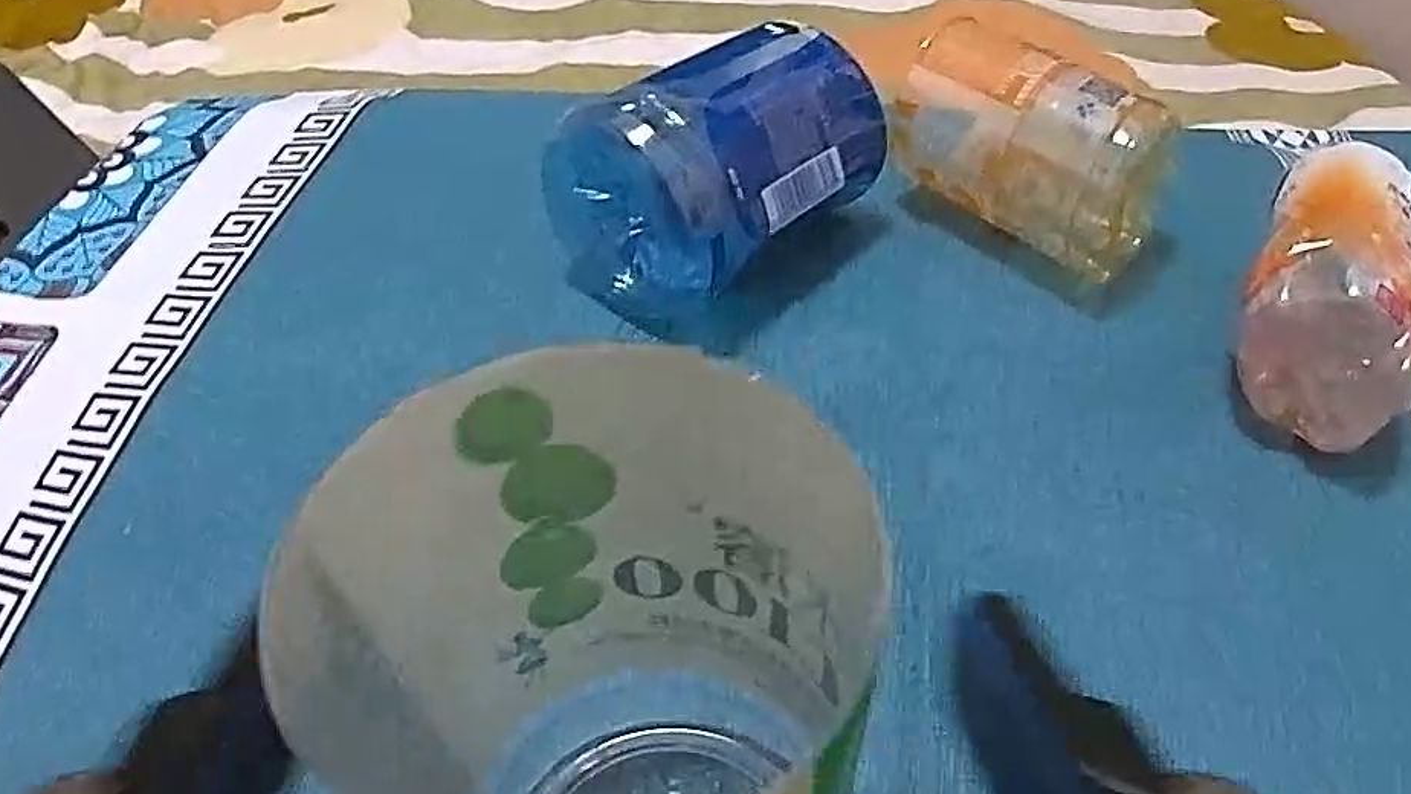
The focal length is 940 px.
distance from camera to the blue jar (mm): 232
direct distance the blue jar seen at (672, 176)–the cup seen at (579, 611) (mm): 131
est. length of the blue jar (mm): 103
